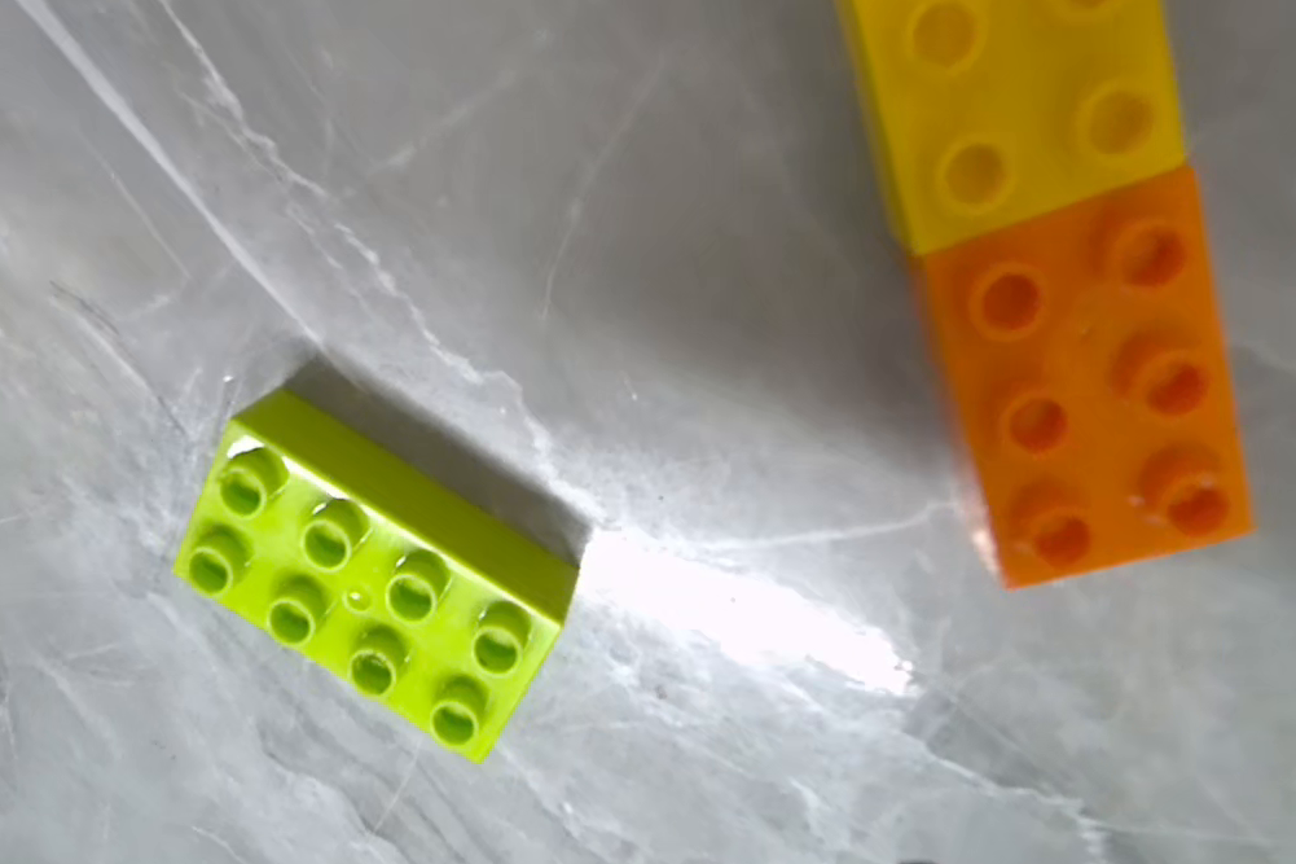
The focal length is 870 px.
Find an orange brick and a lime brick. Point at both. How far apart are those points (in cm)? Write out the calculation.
Orange brick: pixel (1072, 316), depth ~ 11.3 cm
Lime brick: pixel (330, 548), depth ~ 14.8 cm
Gap in the image plane ~ 10.9 cm
Depth gap = 14.8 - 11.3 = 3.5 cm
Distance = sqrt(gap in the image plane**2 + depth gap**2) = sqrt(10.9**2 + 3.5**2) = 11.4 cm
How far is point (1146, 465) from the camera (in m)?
0.117
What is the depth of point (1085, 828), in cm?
15.6
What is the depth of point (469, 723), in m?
0.151
